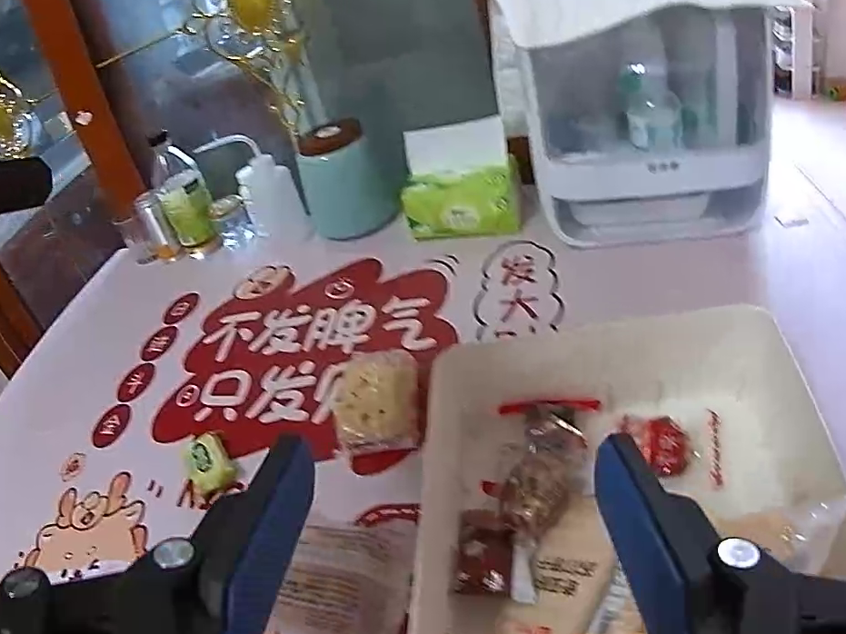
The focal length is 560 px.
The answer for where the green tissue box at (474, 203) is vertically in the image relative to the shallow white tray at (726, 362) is up.
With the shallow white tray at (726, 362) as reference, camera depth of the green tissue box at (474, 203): farther.
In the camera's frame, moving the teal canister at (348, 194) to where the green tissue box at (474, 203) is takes 0.155 m right, 0.020 m down and 0.049 m back.
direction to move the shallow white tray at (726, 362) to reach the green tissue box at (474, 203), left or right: left
